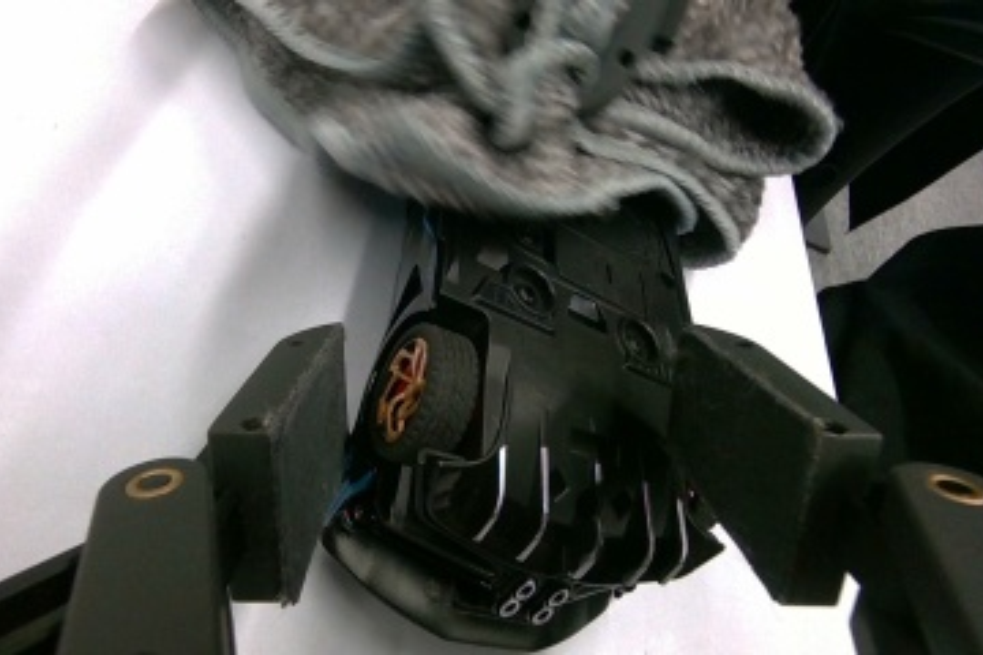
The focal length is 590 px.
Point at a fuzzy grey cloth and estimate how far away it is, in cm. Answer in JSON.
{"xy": [536, 94], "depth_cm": 11.4}
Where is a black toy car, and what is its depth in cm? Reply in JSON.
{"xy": [563, 312], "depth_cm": 9.9}
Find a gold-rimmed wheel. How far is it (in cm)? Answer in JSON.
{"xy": [419, 391], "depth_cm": 8.3}
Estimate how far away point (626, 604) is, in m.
0.13
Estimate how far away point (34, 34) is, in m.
0.15
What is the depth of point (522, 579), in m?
0.08
